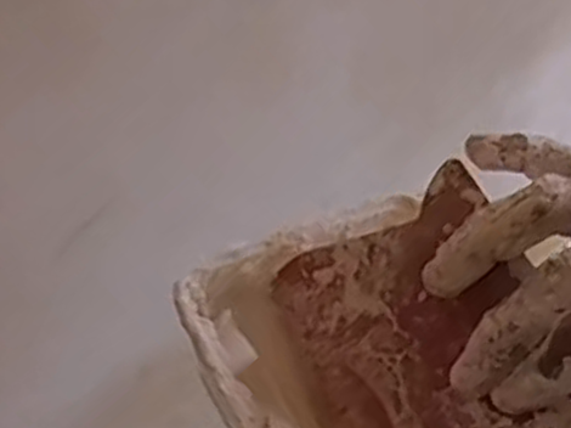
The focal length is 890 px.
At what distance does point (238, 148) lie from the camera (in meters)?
0.723

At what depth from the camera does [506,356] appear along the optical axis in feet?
0.907

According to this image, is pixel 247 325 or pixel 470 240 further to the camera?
pixel 247 325

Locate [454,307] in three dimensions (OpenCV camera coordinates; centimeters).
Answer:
(5.9, 3.2, 30.6)

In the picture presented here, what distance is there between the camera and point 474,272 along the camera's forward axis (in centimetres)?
28.8

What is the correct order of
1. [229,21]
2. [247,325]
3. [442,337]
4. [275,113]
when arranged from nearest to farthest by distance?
[442,337] < [247,325] < [229,21] < [275,113]

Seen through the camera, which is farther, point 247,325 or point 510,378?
point 247,325

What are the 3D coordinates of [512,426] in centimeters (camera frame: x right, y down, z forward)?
(7.6, 7.1, 29.0)

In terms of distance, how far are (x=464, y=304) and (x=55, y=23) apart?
38.6 centimetres

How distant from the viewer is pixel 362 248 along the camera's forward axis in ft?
1.069

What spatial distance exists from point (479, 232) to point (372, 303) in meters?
0.054

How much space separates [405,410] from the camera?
0.311m

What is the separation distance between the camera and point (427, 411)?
1.004ft

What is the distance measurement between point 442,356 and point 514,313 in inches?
1.54

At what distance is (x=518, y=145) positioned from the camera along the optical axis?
315 mm

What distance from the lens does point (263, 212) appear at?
2.532 feet

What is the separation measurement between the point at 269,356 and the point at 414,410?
0.206ft

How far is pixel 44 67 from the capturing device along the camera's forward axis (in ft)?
2.011

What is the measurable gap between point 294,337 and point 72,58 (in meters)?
0.344

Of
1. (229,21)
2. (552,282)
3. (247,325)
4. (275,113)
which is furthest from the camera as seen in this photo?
(275,113)

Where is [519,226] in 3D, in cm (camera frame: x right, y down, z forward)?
(7.5, 0.4, 28.1)

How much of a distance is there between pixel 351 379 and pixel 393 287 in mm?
37
